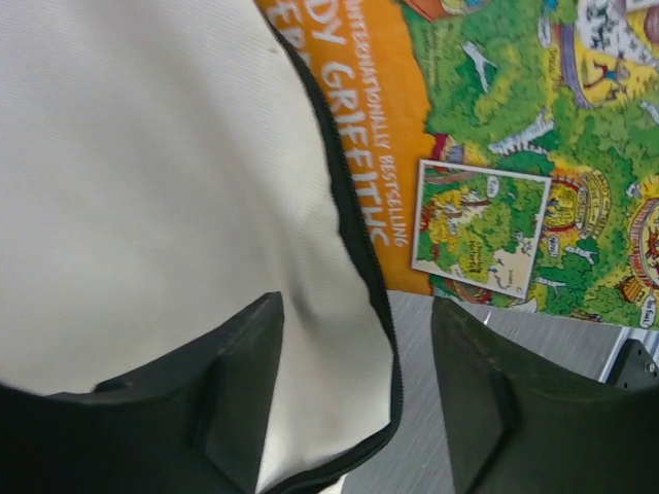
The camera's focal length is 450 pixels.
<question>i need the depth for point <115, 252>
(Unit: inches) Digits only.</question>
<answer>6.9</answer>
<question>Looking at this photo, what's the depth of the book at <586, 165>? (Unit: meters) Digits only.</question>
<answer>0.111</answer>
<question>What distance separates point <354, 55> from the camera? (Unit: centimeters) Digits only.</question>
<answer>12.6</answer>
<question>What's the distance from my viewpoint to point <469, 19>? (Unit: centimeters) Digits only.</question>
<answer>10.9</answer>
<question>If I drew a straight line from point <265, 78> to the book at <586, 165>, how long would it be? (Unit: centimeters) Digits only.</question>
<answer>9.5</answer>
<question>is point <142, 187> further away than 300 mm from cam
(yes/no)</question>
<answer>No</answer>
